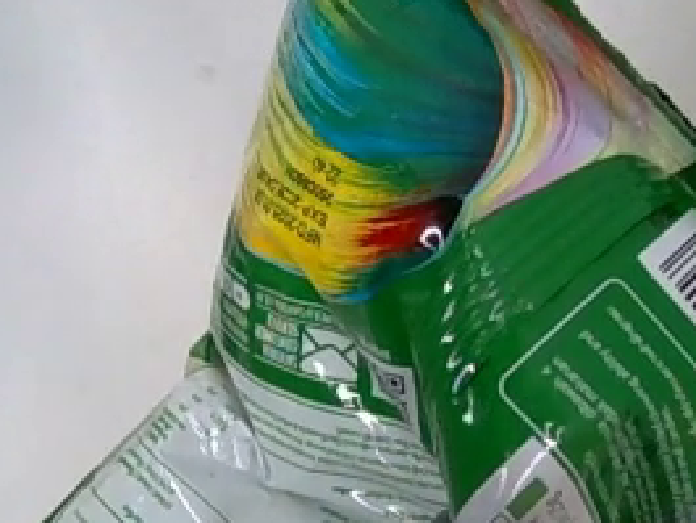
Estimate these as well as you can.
depth from camera for the surface at [66, 145]
A. 21.8 cm
B. 109.5 cm
C. 63.9 cm
D. 37.3 cm
D
I need to know: is the surface at [608, 51] nearer the camera than the surface at [51, 151] is?
A. Yes
B. No
A
How much distance separates the camera from the surface at [458, 308]?
A. 6.0 cm
B. 12.2 cm
B
The surface at [581, 314] closer than the surface at [51, 498]?
A. Yes
B. No
A
Does the gap between the lens and the surface at [405, 98] exceed 7.6 cm?
A. No
B. Yes
B
What distance separates the surface at [405, 98] from the surface at [458, 308]?
A. 2.7 cm
B. 1.6 cm
A
